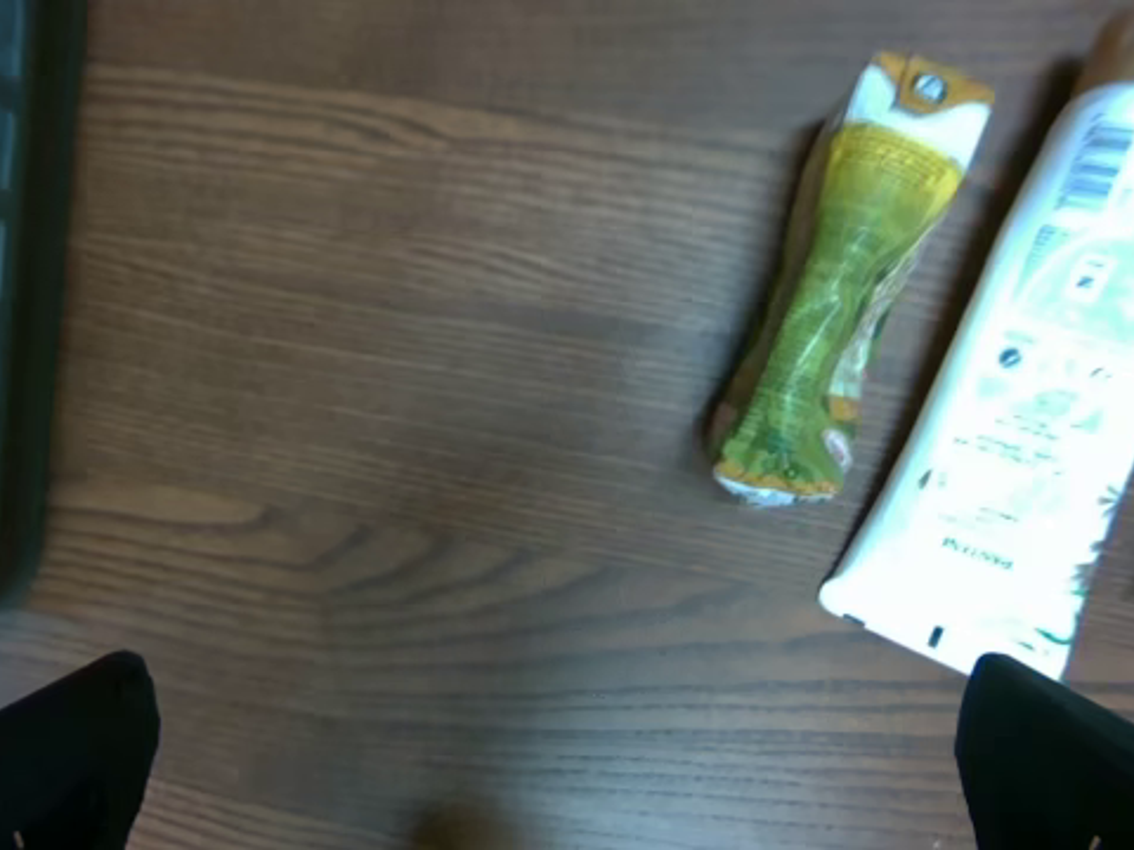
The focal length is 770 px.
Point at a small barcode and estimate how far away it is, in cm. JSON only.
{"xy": [1111, 140], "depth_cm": 22.4}
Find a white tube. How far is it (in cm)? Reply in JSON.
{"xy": [969, 563], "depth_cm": 24.8}
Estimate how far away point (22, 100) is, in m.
0.257
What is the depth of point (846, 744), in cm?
28.2
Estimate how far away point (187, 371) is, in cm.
30.0
